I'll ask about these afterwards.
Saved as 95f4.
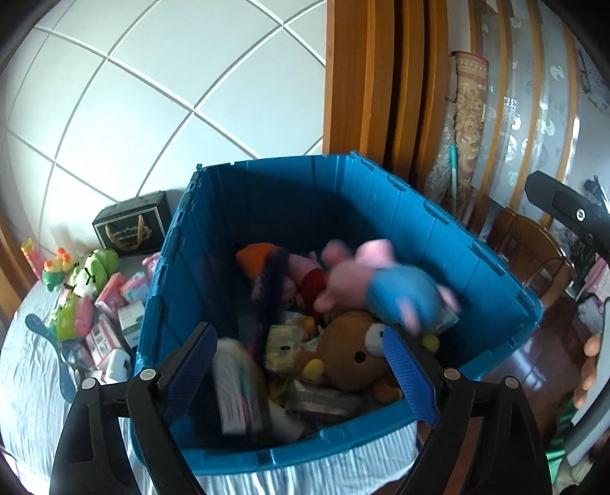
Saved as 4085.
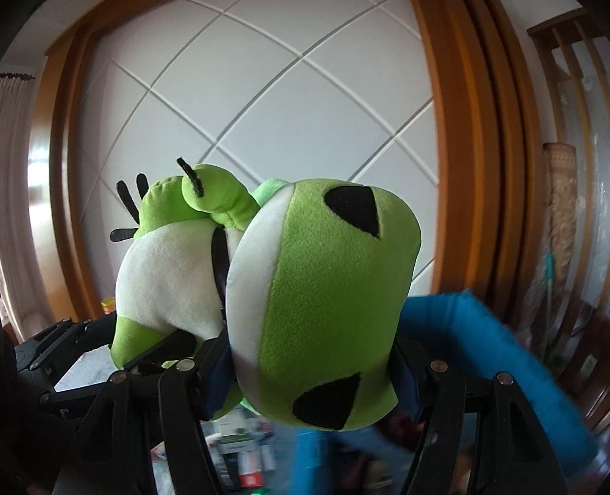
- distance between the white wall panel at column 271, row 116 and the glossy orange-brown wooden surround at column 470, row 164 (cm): 66
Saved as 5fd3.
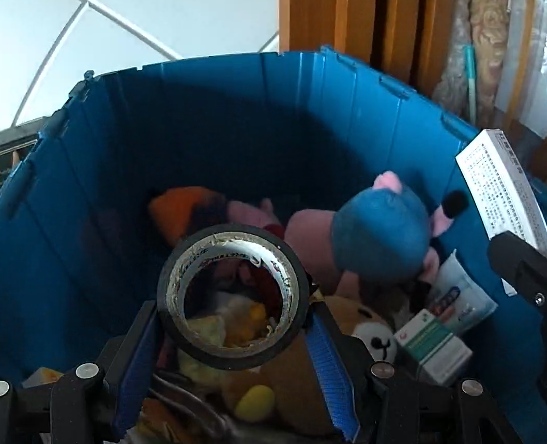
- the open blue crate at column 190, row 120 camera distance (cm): 50
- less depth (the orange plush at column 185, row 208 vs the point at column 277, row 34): orange plush at column 185, row 208
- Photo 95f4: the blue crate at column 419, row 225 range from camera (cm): 36
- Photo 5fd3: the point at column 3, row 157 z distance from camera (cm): 50
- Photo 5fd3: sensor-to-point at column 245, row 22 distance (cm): 66
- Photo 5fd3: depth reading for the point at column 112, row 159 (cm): 40
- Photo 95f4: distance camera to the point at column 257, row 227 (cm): 63
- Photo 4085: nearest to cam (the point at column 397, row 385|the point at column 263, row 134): point at column 397, row 385
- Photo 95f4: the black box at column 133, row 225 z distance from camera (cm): 61
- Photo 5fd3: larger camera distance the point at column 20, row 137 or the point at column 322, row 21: point at column 322, row 21
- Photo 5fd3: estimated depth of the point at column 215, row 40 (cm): 66
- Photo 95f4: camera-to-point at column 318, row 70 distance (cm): 61
